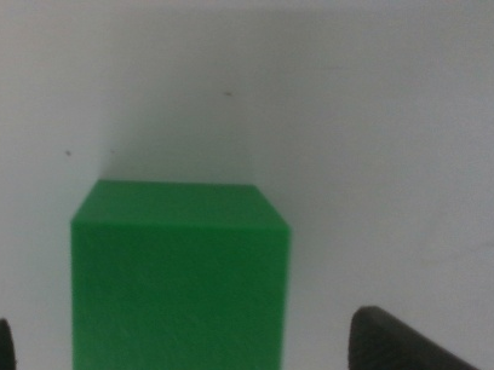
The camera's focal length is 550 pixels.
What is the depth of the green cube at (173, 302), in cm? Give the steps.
Physical size: about 4.8 cm
Endpoints: (73, 299), (283, 306)
Size in the image = sqrt((283 - 73)^2 + (306 - 299)^2) = 210 px
Distance = focal length * physical size / size in the image = 550 * 4.8 / 210 = 12.6 cm
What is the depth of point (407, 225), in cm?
17.1
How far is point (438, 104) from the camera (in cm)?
16.3
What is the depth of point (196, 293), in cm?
12.5
